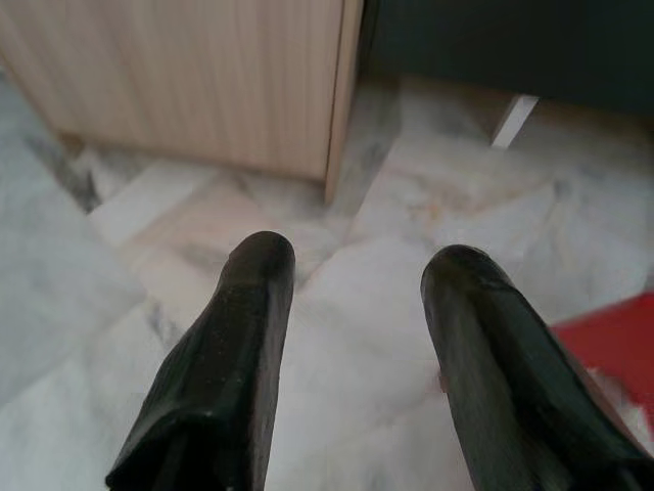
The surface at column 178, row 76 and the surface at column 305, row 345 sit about 48.8 centimetres from each other.
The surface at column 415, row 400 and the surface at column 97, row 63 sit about 75.1 centimetres from each other.
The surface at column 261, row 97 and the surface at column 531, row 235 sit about 62.9 centimetres from each other.
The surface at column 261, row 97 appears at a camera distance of 65.9 centimetres.
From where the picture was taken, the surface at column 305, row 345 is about 73.8 centimetres away.
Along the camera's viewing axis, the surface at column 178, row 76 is 65.1 centimetres out.
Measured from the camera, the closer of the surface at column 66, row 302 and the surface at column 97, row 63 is the surface at column 97, row 63.
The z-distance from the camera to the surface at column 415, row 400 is 70.4 centimetres.
